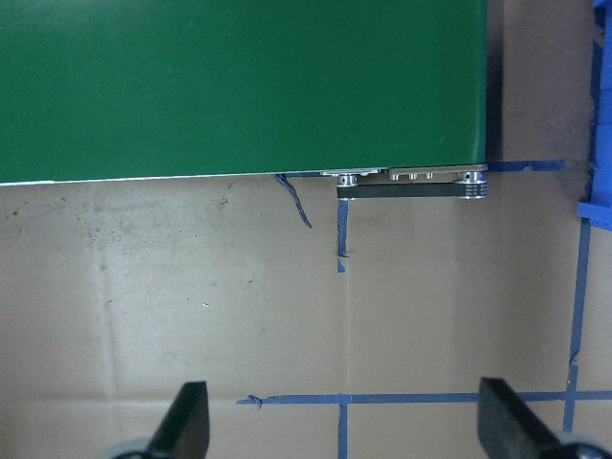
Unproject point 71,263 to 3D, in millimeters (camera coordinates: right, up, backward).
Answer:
(-240, -33, -451)

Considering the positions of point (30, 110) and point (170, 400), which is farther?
point (170, 400)

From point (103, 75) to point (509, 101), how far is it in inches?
13.98

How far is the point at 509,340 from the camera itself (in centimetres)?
45.6

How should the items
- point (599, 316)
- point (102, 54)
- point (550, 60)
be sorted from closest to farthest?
point (102, 54)
point (550, 60)
point (599, 316)

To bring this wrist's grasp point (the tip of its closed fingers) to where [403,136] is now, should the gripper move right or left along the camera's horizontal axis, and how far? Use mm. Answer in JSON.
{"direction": "right", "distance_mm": 64}

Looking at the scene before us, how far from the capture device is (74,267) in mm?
452

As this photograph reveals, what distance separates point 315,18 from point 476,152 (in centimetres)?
16.4

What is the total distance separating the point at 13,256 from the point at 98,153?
0.596ft

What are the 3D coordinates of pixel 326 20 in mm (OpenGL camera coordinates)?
(15, 163, -342)

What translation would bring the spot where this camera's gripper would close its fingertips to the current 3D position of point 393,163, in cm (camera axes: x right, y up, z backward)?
(5.7, 11.2, -19.6)

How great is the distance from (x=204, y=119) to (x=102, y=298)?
0.23m

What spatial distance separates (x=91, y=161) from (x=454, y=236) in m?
0.34

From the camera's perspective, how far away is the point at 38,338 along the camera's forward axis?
46.7cm

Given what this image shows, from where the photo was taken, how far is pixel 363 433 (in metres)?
0.48

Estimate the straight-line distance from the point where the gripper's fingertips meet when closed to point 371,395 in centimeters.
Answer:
33.6

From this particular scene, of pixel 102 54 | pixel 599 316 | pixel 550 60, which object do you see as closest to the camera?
pixel 102 54

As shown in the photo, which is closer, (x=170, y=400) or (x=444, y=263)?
(x=444, y=263)

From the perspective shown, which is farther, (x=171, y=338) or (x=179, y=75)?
(x=171, y=338)

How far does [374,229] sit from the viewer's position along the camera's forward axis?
43.8cm

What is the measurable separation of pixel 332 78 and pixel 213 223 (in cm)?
18.3

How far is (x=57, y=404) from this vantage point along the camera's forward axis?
481mm

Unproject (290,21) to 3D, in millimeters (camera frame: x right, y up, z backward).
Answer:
(-13, 162, -343)

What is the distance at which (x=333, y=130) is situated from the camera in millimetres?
354

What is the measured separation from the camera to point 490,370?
46.2 cm

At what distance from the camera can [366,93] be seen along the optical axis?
35.0 centimetres

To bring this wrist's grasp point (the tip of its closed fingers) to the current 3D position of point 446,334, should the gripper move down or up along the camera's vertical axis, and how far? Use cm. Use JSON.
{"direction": "down", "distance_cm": 4.8}
